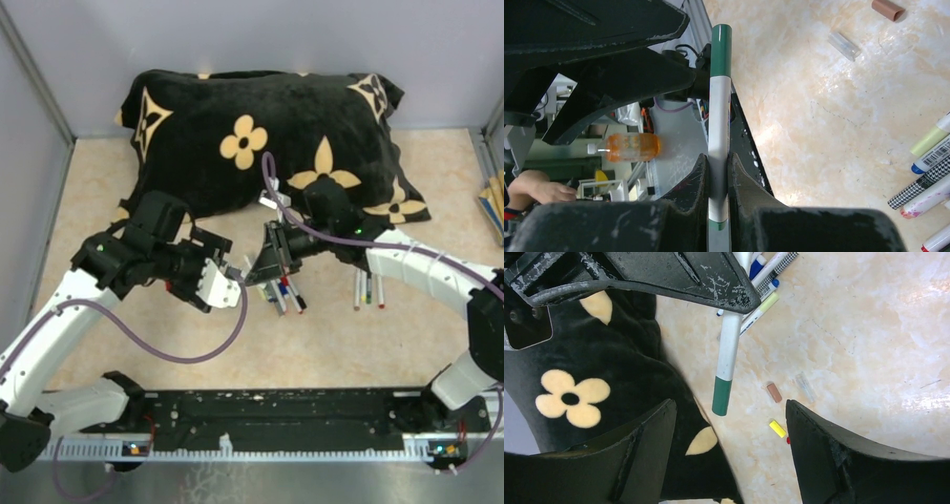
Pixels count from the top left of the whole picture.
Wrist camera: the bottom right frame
Taken left-right from the claw, the brown cap @ column 774, row 392 is located 68mm right.
Straight-line range from the fingertips to the yellow cap @ column 777, row 429: 248mm.
Moving straight along its axis, the tool tip reaches the level of the brown cap @ column 774, row 392 after 133mm.
